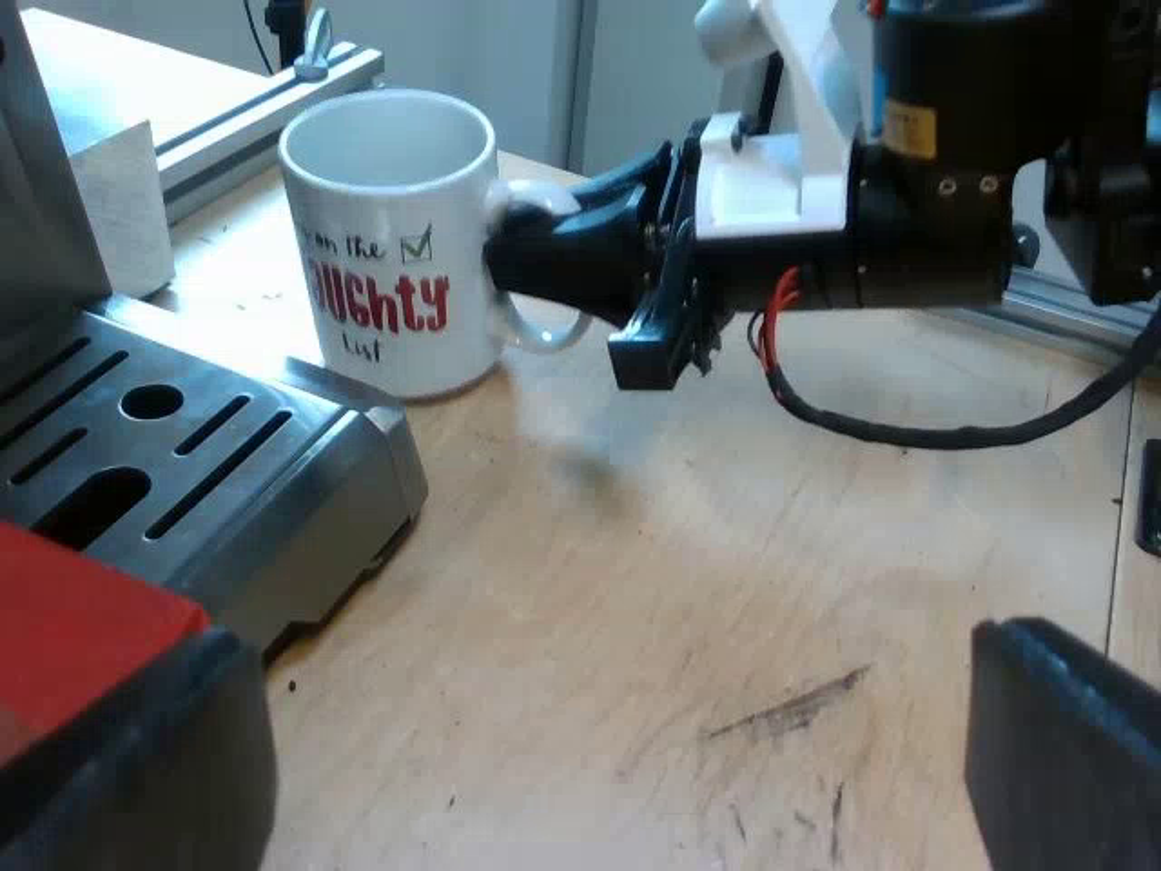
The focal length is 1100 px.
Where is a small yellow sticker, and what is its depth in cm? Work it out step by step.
Position in the image: (911, 127)
Edges: (885, 125), (934, 135)
Size in the image = √((934 − 885)² + (135 − 125)²) = 50 px
Actual size ≈ 1.5 cm
Distance from the camera = focal length × actual size / size in the image = 1100 × 1.5 / 50 = 33.0 cm
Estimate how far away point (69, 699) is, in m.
0.106
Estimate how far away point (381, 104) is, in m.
0.448
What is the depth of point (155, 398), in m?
0.359
